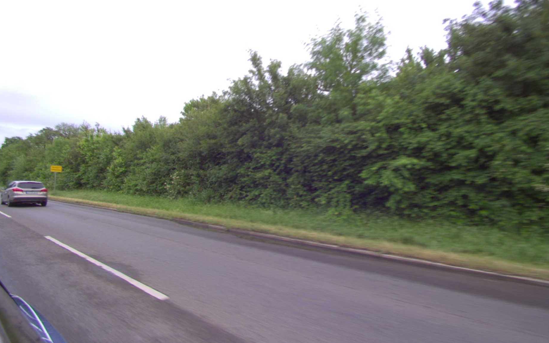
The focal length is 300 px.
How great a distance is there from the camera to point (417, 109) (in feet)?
31.5

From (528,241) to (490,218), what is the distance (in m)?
1.19

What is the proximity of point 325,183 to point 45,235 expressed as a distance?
360 inches

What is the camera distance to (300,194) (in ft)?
42.9

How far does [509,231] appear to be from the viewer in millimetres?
8044

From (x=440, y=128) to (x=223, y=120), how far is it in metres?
10.5

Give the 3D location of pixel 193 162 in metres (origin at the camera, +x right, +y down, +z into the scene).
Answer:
(-5.54, -0.61, 20.36)

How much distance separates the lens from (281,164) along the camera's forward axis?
13.9 metres

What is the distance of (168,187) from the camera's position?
759 inches

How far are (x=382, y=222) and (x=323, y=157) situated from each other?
4.12 metres

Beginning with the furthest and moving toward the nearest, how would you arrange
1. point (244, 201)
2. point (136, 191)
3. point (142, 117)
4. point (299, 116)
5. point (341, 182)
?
1. point (142, 117)
2. point (136, 191)
3. point (244, 201)
4. point (299, 116)
5. point (341, 182)

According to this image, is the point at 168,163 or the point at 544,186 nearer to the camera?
the point at 544,186

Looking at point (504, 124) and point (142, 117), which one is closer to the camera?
point (504, 124)

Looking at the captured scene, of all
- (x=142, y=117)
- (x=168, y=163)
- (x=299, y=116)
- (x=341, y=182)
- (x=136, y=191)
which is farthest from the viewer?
(x=142, y=117)

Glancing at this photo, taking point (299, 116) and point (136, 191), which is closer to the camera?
point (299, 116)

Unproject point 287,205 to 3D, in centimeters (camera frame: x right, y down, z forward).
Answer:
(60, 151, 1345)

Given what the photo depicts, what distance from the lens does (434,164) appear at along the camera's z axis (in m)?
8.98

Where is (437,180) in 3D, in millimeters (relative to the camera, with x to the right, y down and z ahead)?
(5127, 278, 9363)

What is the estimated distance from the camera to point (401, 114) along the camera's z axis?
34.1ft

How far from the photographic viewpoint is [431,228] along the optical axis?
8898 millimetres

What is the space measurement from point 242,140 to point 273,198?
298 centimetres

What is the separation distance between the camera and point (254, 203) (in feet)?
50.3

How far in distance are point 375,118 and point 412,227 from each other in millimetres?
3709
